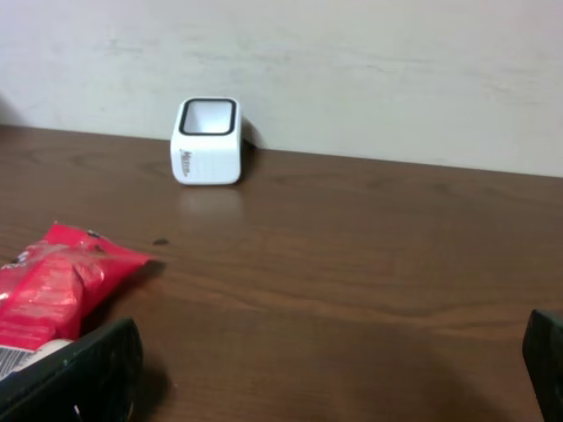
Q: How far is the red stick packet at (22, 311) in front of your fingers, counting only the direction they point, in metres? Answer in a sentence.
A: The axial distance from the jaws to the red stick packet at (22, 311) is 0.136 metres.
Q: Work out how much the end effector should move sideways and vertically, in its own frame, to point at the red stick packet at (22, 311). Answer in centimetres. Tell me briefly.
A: You'd move 21.2 centimetres to the left and 10.2 centimetres down.
